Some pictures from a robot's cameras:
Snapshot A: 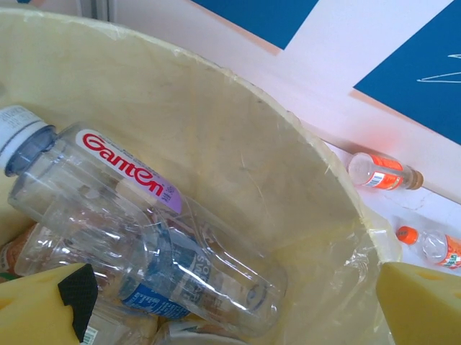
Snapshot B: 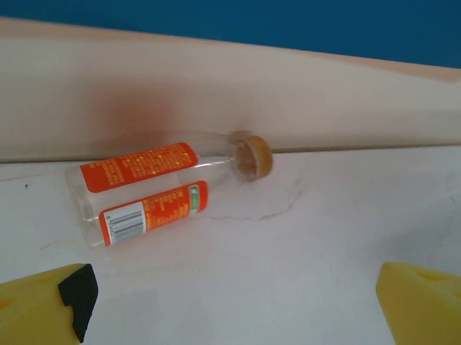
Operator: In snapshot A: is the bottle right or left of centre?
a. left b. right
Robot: b
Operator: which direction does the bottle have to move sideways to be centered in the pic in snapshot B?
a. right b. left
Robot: a
